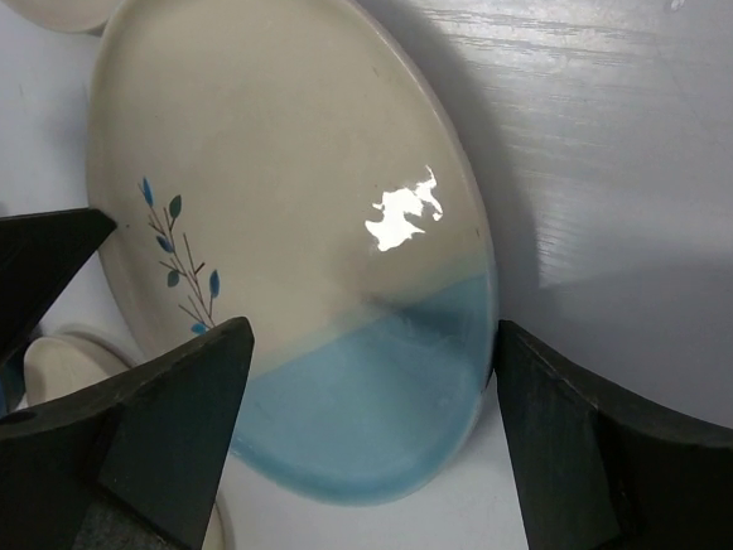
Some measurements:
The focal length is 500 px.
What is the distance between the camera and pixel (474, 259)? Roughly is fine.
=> Roughly 13 cm.
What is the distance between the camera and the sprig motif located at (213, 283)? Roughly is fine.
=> Roughly 21 cm.
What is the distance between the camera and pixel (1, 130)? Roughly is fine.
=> Roughly 29 cm.
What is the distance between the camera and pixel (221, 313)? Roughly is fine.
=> Roughly 22 cm.
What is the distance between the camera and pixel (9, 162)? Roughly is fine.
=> Roughly 30 cm.
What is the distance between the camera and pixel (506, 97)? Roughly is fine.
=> Roughly 12 cm.
